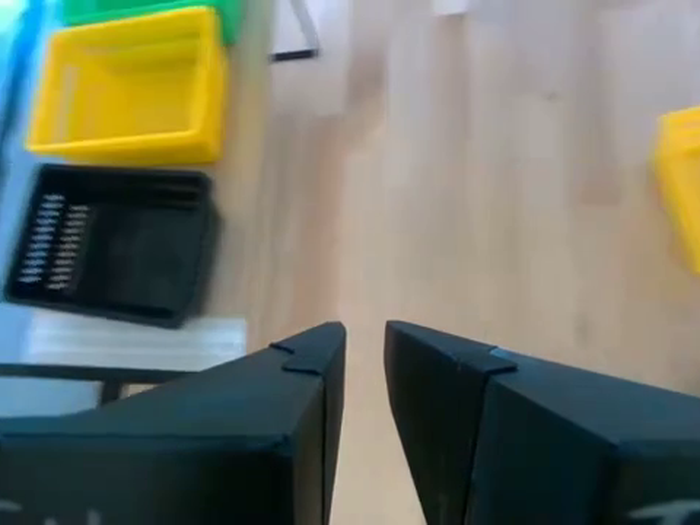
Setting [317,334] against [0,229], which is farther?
[0,229]

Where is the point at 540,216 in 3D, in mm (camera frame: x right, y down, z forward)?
(196, -48, 502)

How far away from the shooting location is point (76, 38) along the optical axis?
0.392 metres

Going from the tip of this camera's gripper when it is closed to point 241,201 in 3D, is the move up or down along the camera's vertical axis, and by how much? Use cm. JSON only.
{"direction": "up", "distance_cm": 7.0}

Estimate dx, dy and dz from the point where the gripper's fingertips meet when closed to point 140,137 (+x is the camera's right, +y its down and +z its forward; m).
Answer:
(-0.162, -0.114, 0.237)

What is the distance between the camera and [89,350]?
38.1 cm

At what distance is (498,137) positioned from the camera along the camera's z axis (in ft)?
1.739

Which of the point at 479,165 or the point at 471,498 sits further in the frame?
the point at 479,165

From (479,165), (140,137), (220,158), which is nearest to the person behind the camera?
(140,137)

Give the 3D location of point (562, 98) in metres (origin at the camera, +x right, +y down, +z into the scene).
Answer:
(0.231, -0.180, 0.531)

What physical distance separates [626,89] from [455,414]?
57.1cm

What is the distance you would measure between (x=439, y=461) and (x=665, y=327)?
1.569ft

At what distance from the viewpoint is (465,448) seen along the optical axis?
0.065m

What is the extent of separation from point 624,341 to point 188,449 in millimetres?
509

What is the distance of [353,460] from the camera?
0.468 meters

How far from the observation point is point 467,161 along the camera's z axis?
20.83 inches

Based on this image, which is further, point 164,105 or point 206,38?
point 164,105

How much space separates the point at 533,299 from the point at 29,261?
0.456 metres

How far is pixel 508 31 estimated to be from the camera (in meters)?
0.562

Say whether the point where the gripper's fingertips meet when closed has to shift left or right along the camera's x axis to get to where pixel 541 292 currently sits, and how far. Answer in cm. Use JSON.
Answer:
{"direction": "right", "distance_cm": 18.7}

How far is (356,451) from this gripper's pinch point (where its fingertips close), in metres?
0.397

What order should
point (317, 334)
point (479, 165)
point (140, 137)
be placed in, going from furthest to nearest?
point (479, 165) > point (140, 137) > point (317, 334)

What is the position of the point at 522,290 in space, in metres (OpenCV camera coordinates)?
(0.173, 0.029, 0.485)

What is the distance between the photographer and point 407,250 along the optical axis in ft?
1.686

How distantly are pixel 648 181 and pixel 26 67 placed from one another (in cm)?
221.3

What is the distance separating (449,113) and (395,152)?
0.249 feet

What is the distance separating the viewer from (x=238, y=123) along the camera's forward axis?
40.6cm
